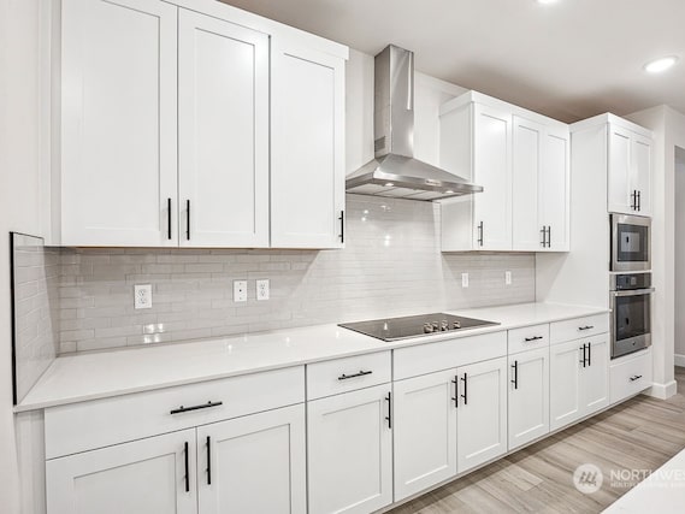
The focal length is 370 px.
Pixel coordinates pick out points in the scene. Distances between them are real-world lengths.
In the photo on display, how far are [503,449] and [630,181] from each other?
8.51ft

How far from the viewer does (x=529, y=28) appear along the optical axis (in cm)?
230

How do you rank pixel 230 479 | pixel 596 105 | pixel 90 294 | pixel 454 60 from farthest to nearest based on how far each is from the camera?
1. pixel 596 105
2. pixel 454 60
3. pixel 90 294
4. pixel 230 479

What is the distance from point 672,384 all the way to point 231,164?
14.6ft

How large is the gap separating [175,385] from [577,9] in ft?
9.21

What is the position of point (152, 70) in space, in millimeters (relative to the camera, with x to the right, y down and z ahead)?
(-804, -788, 1552)

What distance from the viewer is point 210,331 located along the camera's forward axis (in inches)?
78.7

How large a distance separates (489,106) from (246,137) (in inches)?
75.7

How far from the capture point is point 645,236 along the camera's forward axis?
3.47 m

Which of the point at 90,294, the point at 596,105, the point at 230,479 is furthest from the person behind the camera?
the point at 596,105

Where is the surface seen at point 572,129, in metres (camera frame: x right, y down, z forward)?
(2.05, -1.14, 3.35)

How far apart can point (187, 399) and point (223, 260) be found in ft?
2.81

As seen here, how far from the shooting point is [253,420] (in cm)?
148

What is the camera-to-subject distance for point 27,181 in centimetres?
126

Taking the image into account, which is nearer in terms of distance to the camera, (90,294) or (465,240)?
(90,294)

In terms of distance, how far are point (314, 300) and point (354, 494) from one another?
1.07 metres

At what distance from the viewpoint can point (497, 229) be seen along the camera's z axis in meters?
2.86

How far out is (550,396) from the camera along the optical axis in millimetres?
2650

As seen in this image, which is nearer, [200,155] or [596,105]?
[200,155]

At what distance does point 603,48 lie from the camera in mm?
2559

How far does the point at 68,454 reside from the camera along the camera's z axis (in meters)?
1.18

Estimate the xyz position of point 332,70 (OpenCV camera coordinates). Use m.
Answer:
(-0.05, -1.02, 2.03)

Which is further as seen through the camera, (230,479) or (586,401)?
(586,401)
